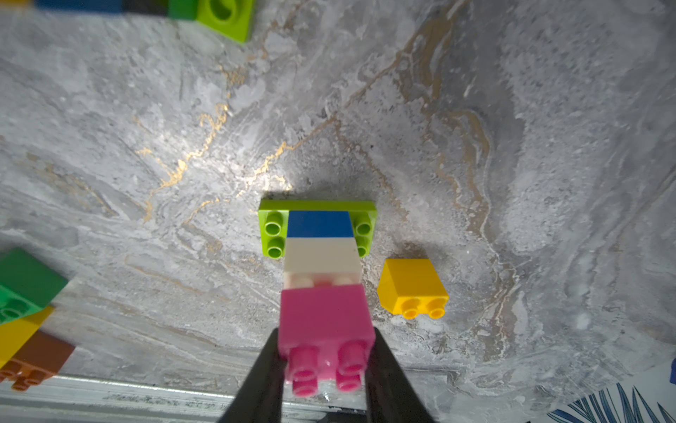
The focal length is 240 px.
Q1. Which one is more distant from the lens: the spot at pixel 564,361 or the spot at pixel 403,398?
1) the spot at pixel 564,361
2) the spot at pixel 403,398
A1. 1) the spot at pixel 564,361

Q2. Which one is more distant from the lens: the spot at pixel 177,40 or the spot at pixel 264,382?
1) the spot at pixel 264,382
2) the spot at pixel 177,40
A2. 2) the spot at pixel 177,40

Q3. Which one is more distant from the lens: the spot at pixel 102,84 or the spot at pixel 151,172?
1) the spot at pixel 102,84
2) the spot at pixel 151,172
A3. 2) the spot at pixel 151,172

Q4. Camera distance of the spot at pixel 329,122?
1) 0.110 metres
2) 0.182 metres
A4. 1) 0.110 metres

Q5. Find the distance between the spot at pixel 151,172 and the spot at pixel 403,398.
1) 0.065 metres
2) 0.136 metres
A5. 2) 0.136 metres

